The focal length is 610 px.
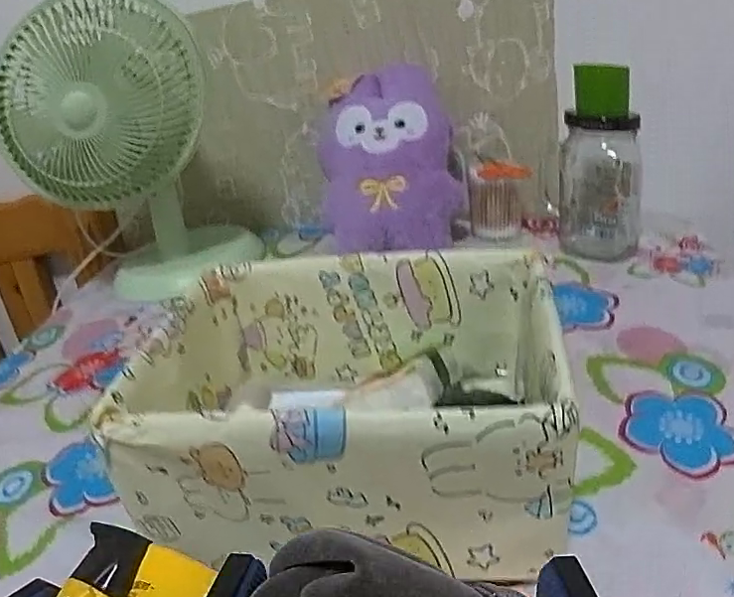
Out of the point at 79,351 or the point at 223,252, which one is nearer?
the point at 79,351

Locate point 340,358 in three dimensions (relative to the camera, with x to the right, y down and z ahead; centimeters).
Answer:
(-1.6, 3.6, 36.8)

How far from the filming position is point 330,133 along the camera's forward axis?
0.616m

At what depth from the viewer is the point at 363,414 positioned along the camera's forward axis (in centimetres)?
21.2

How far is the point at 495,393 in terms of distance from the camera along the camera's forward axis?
0.331 m

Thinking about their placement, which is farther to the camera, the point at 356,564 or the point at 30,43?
the point at 30,43

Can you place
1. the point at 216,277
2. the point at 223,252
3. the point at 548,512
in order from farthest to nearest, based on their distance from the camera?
the point at 223,252
the point at 216,277
the point at 548,512

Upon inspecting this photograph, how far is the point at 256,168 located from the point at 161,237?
0.152 metres

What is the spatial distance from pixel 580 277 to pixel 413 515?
36.5 centimetres

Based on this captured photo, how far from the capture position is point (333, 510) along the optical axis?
0.230 metres

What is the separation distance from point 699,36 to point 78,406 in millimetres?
715

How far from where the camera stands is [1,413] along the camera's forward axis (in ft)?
1.457

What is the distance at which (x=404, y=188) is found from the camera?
576 mm

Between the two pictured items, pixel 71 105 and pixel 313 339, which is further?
pixel 71 105

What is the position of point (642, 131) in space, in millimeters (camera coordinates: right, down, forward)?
(305, -202, 632)

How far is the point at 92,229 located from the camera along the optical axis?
73.7cm

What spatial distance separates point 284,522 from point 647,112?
60.3cm

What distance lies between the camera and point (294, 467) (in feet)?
0.726

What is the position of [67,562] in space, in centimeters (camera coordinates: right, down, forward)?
(-16.9, 13.7, 28.5)

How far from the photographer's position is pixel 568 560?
0.104 meters

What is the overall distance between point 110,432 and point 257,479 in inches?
2.50

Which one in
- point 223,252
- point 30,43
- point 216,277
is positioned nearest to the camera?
point 216,277

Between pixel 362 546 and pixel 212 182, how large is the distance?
2.312 feet
